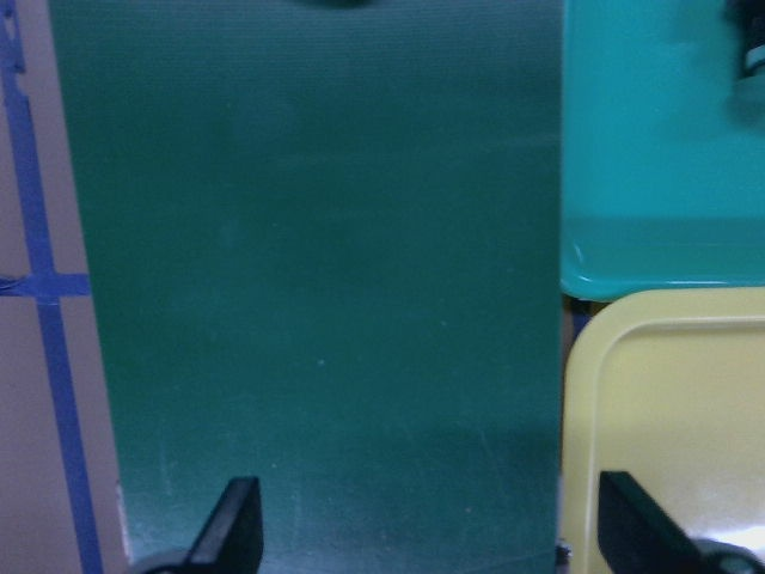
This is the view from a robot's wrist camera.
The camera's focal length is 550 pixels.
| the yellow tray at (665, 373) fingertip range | 16.2 centimetres |
